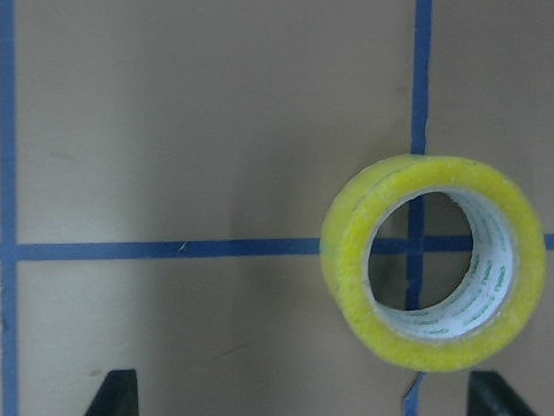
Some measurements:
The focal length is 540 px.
estimated depth of pixel (282, 302) (centimeters): 33.4
camera depth of pixel (342, 161) (centimeters): 32.8
distance camera to pixel (476, 6) (centimeters): 32.4
distance camera to pixel (25, 156) (centimeters): 31.1
nearer to lens (pixel (515, 197) / pixel (425, 198)): pixel (515, 197)
pixel (319, 348) depth (from camera) (centimeters): 33.9
